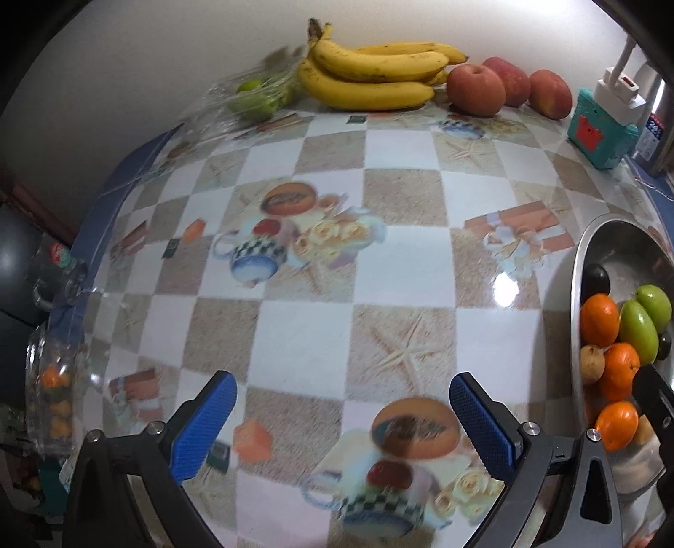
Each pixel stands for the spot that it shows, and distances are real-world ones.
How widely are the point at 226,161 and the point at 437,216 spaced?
24.6 cm

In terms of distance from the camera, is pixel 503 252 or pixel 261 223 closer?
pixel 503 252

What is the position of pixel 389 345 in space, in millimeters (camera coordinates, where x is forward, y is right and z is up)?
(154, 30, -29)

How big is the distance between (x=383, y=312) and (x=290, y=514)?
14.9cm

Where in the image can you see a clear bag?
(253,99)

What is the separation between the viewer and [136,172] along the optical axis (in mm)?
344

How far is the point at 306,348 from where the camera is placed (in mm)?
163

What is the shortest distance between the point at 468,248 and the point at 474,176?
0.251 ft

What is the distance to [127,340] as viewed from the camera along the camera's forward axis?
0.646ft

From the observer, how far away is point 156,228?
245 mm

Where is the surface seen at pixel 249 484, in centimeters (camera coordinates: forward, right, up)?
(13.2, -6.1, -12.6)

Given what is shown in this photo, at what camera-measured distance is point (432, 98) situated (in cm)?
24.6

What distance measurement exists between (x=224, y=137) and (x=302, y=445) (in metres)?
0.378

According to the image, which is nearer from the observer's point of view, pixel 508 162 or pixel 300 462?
pixel 300 462

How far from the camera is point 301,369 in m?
0.158

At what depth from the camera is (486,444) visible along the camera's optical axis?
0.070m

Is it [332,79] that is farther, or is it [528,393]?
[332,79]

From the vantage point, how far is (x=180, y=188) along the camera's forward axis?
0.259 meters

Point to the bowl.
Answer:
(607, 236)
